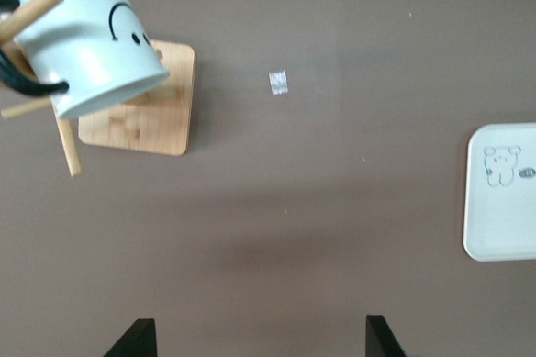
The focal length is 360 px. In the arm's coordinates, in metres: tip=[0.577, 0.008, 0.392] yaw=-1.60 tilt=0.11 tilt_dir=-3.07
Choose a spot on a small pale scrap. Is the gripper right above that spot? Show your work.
Small pale scrap: pixel (277, 78)
Going straight down, the gripper lands at: (276, 180)
Error right in the image ≈ 0.007 m
Error up in the image ≈ 0.153 m
Image right, in the arm's axes = (cos(yaw), sin(yaw)) = (cos(-1.60), sin(-1.60)) = (-0.029, -1.000)
Image up, in the arm's axes = (-sin(yaw), cos(yaw)) = (1.000, -0.029)
Move = error right * image right + error up * image up = 0.007 * (-0.029, -1.000) + 0.153 * (1.000, -0.029) = (0.153, -0.011) m
Goal = tip + move = (0.577, 0.008) + (0.153, -0.011) = (0.730, -0.003) m
Distance to move = sqrt(0.153^2 + (-0.011)^2) = 0.153 m
Lined up (within 0.02 m)? 0.153 >= 0.02, so no
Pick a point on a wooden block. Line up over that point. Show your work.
Wooden block: pixel (150, 122)
Going straight down, the gripper lands at: (276, 180)
Error right in the image ≈ -0.184 m
Error up in the image ≈ 0.094 m
Image right, in the arm's axes = (cos(yaw), sin(yaw)) = (cos(-1.60), sin(-1.60)) = (-0.029, -1.000)
Image up, in the arm's axes = (-sin(yaw), cos(yaw)) = (1.000, -0.029)
Move = error right * image right + error up * image up = -0.184 * (-0.029, -1.000) + 0.094 * (1.000, -0.029) = (0.099, 0.181) m
Goal = tip + move = (0.577, 0.008) + (0.099, 0.181) = (0.676, 0.189) m
Distance to move = sqrt(0.099^2 + 0.181^2) = 0.206 m
Lined up to begin with (within 0.02 m)? 0.206 >= 0.02, so no
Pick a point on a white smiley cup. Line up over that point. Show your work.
White smiley cup: pixel (90, 43)
Going straight down, the gripper lands at: (276, 180)
Error right in the image ≈ -0.122 m
Error up in the image ≈ 0.149 m
Image right, in the arm's axes = (cos(yaw), sin(yaw)) = (cos(-1.60), sin(-1.60)) = (-0.029, -1.000)
Image up, in the arm's axes = (-sin(yaw), cos(yaw)) = (1.000, -0.029)
Move = error right * image right + error up * image up = -0.122 * (-0.029, -1.000) + 0.149 * (1.000, -0.029) = (0.153, 0.118) m
Goal = tip + move = (0.577, 0.008) + (0.153, 0.118) = (0.730, 0.126) m
Distance to move = sqrt(0.153^2 + 0.118^2) = 0.193 m
Lined up to begin with (within 0.02 m)? 0.193 >= 0.02, so no
